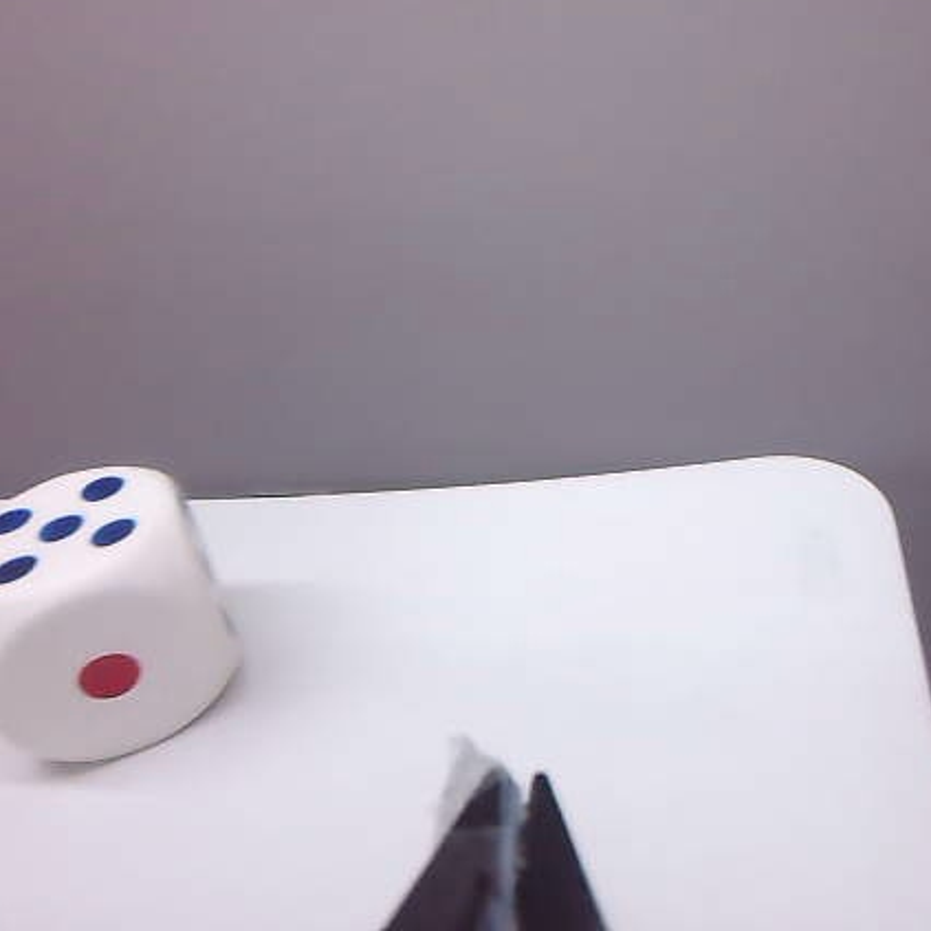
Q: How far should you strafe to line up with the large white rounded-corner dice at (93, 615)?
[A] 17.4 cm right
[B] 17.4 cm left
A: B
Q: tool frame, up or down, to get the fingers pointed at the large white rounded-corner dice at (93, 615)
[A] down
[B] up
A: A
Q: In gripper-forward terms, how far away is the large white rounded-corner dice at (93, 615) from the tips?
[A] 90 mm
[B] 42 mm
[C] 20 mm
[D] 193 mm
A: D
